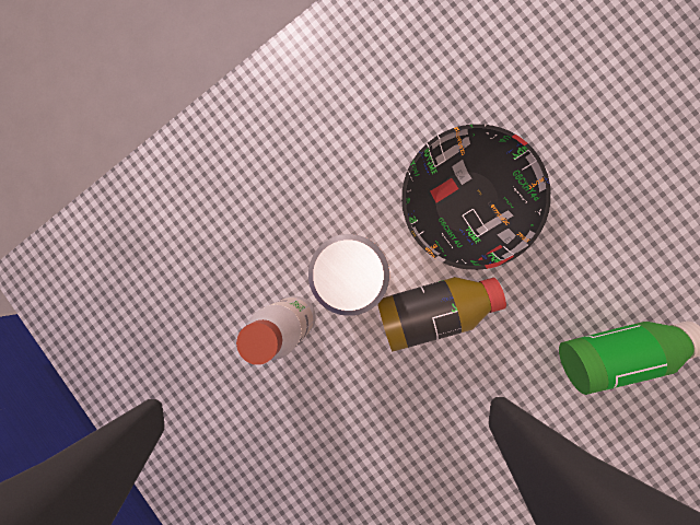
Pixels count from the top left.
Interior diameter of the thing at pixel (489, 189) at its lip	12 cm
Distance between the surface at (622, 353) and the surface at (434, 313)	16 cm
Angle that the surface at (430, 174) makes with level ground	38°
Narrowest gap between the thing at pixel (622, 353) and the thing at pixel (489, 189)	9 cm
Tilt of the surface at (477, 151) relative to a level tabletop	39°
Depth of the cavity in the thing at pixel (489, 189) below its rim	3 cm
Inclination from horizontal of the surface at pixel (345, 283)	0°
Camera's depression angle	85°
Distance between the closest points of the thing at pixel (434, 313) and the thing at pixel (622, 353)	6 cm
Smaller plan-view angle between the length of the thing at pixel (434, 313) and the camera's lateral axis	17°
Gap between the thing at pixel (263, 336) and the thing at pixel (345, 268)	4 cm
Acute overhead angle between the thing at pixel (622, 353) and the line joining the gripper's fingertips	16°
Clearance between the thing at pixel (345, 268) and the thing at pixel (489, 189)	3 cm
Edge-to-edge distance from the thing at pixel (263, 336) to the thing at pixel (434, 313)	7 cm
